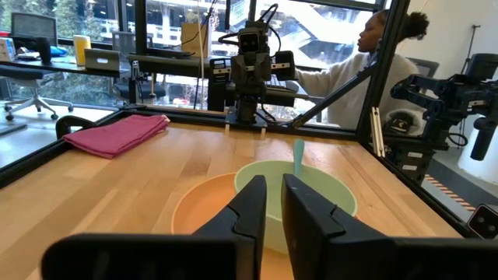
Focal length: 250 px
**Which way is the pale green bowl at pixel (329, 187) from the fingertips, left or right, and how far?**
9.6 cm to the right.

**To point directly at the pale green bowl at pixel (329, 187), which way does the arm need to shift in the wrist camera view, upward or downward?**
Down.

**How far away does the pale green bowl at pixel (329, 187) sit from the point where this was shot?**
About 34.6 cm.

